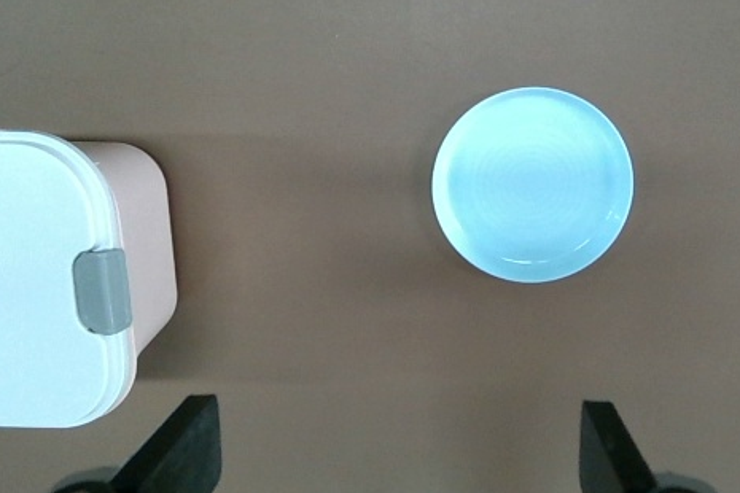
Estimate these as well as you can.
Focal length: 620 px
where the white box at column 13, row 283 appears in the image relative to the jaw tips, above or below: above
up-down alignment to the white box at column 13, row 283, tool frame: 46 millimetres down
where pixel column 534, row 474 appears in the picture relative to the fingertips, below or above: below
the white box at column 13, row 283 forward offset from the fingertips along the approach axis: 298 millimetres
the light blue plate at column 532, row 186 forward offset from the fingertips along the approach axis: 422 millimetres
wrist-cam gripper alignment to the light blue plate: 96 millimetres to the right, then 14 millimetres up
